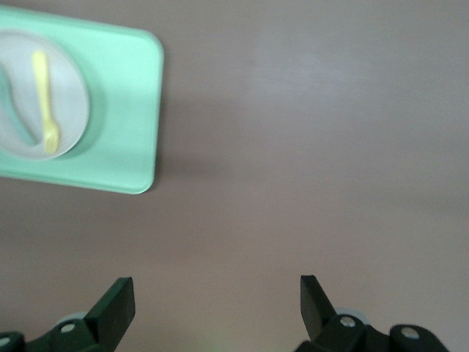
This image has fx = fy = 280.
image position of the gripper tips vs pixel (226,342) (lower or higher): higher
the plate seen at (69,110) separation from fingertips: 43.8 cm
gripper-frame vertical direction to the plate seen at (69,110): up
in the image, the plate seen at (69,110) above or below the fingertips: above
